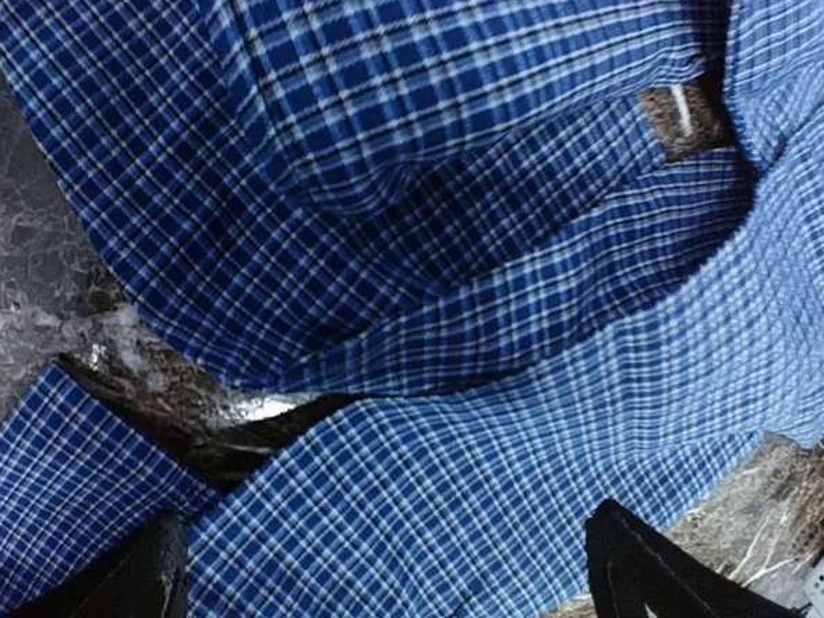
### sideways + vertical offset from gripper axis to the checked cloth at pixel (445, 228)
[centimetres] Digits only. Count left and down as positive.
-1.4, -5.2

### Is the checked cloth at pixel (445, 228) still farther away than 8 cm along the line the tool tip is pointing?
no

